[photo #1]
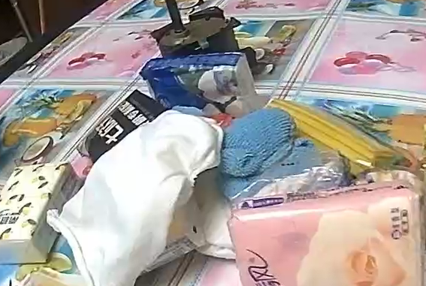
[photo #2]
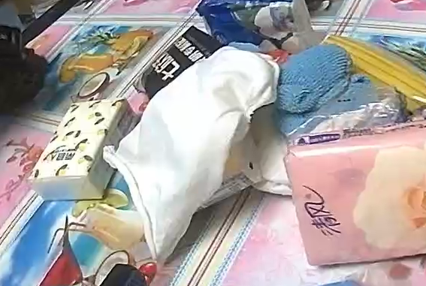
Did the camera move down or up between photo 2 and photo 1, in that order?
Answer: Up.
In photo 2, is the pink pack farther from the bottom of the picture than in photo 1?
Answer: Yes.
